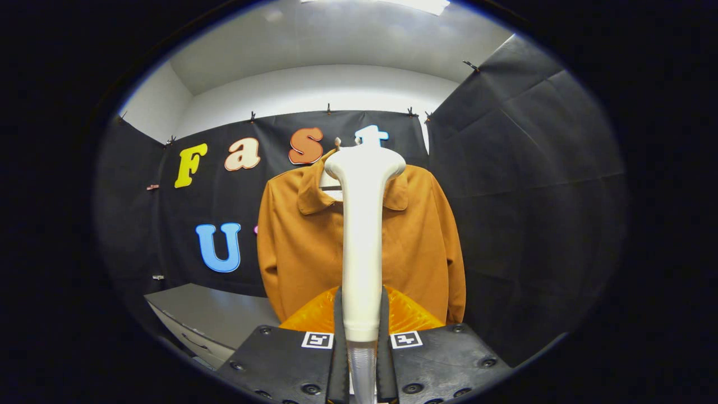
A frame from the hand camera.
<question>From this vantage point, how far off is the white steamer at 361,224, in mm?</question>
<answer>~128 mm.</answer>
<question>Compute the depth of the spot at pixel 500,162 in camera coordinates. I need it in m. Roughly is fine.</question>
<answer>~0.58 m.</answer>
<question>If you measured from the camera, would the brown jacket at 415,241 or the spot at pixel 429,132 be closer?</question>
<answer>The brown jacket at 415,241.</answer>
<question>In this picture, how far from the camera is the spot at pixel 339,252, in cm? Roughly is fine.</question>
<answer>~34 cm.</answer>
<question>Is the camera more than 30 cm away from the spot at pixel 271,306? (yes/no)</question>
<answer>Yes.</answer>
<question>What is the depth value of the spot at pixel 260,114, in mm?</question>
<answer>~933 mm.</answer>
